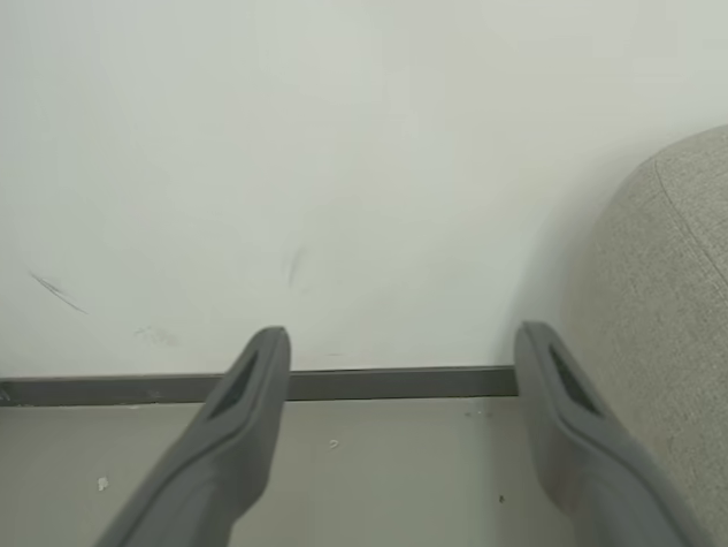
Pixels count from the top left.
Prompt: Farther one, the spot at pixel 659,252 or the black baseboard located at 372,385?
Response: the black baseboard located at 372,385

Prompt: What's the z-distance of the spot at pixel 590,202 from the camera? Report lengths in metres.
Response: 0.460 m

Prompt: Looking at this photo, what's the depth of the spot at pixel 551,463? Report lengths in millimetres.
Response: 84 mm

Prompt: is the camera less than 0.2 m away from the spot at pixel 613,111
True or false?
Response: false

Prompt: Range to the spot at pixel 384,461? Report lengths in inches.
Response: 22.6 in

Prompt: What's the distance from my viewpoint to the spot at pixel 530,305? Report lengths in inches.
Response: 21.1 in

